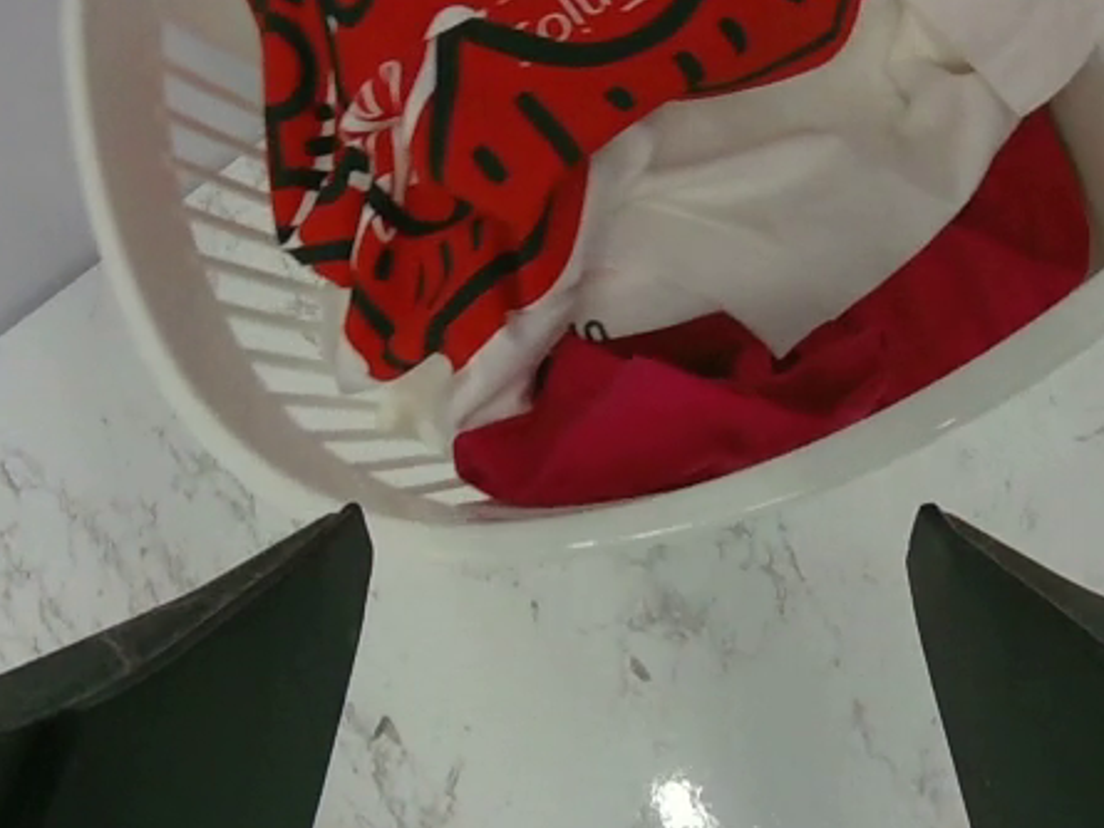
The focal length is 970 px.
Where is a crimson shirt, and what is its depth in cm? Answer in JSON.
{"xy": [802, 387], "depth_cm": 29.3}
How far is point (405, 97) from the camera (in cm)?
29.4
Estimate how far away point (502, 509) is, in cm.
29.8
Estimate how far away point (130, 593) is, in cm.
51.6
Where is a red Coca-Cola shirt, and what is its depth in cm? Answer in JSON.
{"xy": [517, 28], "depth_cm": 28.4}
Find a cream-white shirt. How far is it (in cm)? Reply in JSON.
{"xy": [852, 127], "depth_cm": 33.3}
